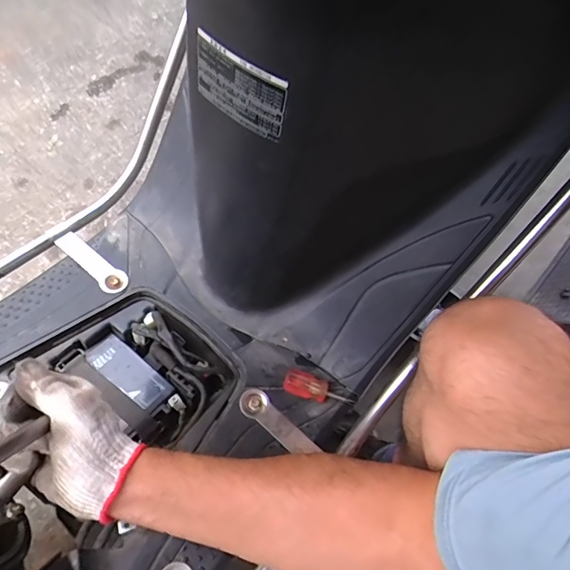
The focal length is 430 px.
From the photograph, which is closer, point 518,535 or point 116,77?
point 518,535

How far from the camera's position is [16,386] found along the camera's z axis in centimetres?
34.4

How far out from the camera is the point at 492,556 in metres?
0.274

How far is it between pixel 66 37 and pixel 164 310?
3.987 ft

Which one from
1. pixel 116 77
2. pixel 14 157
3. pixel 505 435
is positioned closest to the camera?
pixel 505 435

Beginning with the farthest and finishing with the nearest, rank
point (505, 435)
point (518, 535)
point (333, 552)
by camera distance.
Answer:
point (333, 552) > point (505, 435) > point (518, 535)

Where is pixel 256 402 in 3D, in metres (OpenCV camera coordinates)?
(-0.033, 0.136, 0.502)

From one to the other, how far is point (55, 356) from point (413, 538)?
42.4 cm

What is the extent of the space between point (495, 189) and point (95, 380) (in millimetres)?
489

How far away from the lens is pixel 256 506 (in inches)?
13.29

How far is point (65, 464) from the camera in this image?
0.326m

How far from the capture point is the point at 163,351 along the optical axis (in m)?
0.537

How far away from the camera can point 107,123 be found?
1.147 m

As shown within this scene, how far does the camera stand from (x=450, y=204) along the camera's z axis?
0.439m

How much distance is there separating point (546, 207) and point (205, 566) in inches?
19.15

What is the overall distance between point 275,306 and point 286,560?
0.878ft

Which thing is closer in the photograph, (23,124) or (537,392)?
(537,392)

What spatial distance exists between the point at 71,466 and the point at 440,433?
28.1cm

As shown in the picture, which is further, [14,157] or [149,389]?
[14,157]

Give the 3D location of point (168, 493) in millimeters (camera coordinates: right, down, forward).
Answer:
(-90, 162, 338)

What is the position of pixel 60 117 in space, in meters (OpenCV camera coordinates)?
(-0.597, -0.446, 1.155)

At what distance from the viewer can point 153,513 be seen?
0.341 meters

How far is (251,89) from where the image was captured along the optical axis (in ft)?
0.968
